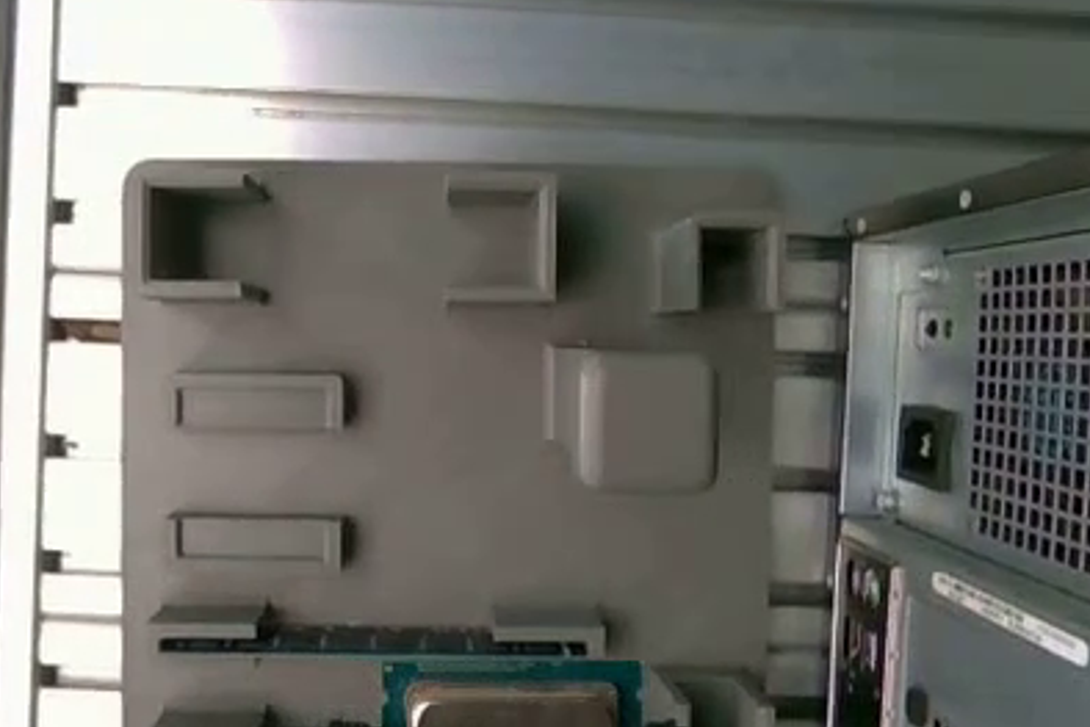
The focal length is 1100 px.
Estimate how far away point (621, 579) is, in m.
0.369
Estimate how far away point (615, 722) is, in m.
0.153
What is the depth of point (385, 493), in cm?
36.6
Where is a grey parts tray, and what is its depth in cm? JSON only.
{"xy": [446, 407], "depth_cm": 36.5}
